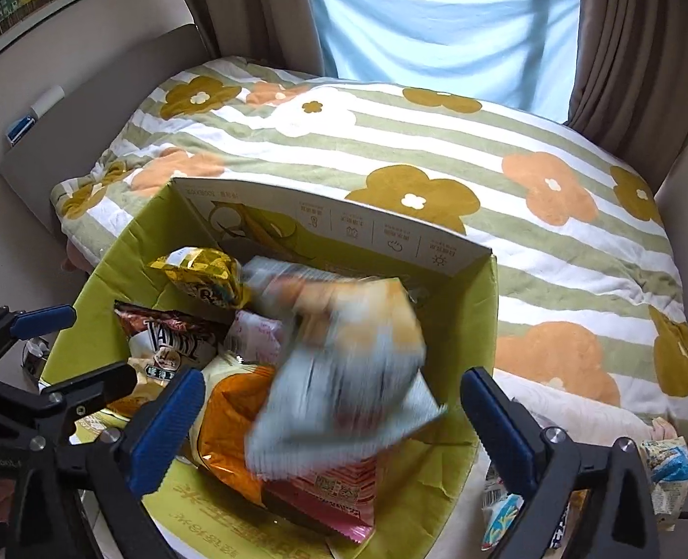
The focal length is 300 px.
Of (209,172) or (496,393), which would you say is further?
(209,172)

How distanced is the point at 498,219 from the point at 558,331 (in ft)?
0.943

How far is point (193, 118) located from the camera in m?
0.843

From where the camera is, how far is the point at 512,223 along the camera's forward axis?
59.1 centimetres

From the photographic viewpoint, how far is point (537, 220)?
58.7 cm

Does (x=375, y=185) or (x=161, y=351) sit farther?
(x=375, y=185)

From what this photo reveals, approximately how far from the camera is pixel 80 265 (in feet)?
2.144

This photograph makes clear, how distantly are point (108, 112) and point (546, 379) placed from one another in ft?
4.929

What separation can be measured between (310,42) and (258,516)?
1.515 metres

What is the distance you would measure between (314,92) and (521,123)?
2.304ft

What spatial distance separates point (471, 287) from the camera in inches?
7.75

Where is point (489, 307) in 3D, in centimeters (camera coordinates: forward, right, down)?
(17.1, 9.0, 1.7)

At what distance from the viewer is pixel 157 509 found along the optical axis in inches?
4.99

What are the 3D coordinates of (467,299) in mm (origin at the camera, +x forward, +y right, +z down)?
(196, 85, 13)

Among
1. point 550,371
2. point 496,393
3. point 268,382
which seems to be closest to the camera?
point 496,393

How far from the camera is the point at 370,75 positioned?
117.3 centimetres

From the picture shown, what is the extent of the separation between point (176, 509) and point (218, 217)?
0.274 metres

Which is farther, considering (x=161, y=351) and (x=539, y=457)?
(x=161, y=351)

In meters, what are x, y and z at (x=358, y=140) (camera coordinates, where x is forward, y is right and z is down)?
(0.768, 0.041, -0.380)

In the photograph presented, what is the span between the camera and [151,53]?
0.818 meters

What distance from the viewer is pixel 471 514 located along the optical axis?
0.194m

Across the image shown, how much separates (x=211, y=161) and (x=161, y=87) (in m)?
0.590

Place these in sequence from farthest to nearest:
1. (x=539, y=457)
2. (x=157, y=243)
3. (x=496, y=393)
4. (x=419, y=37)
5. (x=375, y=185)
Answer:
(x=419, y=37)
(x=375, y=185)
(x=157, y=243)
(x=496, y=393)
(x=539, y=457)
